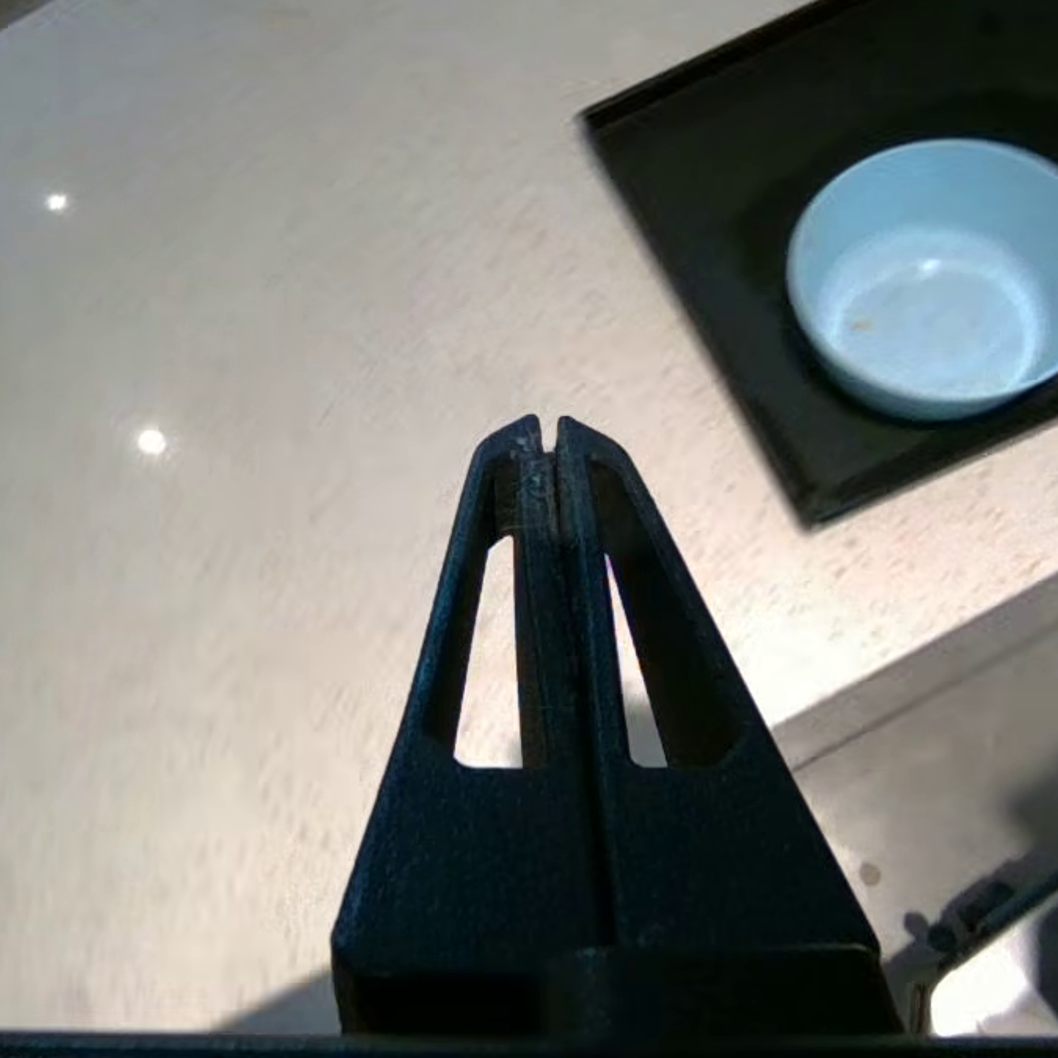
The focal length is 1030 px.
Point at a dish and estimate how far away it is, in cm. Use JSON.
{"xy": [952, 247], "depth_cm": 45.5}
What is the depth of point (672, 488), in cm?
45.8
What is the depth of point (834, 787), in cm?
113.6
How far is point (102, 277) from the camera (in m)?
0.572
